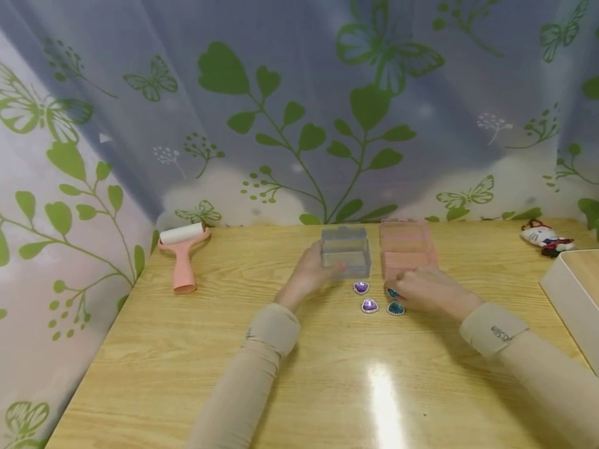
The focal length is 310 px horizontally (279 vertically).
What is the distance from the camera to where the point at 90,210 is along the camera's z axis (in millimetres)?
607

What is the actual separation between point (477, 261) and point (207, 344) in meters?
0.563

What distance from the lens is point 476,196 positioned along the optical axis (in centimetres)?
64.2

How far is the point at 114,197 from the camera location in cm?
67.2

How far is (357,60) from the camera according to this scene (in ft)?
1.482

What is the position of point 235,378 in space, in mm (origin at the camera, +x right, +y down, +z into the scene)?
(-85, 227, 418)

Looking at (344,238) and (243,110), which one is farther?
(344,238)

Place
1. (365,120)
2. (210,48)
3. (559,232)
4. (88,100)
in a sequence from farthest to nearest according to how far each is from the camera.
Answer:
(559,232), (88,100), (365,120), (210,48)

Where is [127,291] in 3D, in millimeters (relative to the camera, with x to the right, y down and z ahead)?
(-372, 162, 697)

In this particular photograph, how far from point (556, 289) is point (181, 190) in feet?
2.522

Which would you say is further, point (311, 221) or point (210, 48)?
point (311, 221)

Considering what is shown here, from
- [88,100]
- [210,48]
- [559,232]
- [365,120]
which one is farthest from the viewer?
[559,232]

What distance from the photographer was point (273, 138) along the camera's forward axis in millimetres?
569

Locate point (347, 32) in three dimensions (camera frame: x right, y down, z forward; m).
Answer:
(0.066, -0.292, 0.428)

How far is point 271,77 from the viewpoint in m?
0.483

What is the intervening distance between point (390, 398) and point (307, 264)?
26.3cm

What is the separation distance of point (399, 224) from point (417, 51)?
1.302 ft

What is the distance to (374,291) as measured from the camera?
2.034 ft

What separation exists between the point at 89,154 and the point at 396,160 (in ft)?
1.920

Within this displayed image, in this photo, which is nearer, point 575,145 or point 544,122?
point 544,122

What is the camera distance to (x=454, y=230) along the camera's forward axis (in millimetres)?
713

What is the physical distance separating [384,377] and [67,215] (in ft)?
2.010

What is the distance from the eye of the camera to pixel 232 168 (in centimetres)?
64.8
